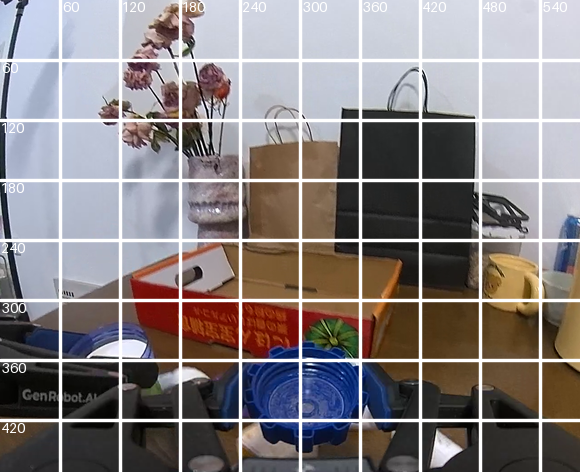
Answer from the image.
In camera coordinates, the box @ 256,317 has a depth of 34 cm.
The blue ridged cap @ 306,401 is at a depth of 12 cm.
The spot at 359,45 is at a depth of 66 cm.
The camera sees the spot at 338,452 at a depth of 22 cm.
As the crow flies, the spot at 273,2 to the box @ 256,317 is 76 cm.
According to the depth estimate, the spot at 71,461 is 4 cm from the camera.
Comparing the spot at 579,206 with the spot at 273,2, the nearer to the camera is the spot at 579,206.
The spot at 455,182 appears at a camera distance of 54 cm.
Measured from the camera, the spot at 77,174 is 101 cm away.
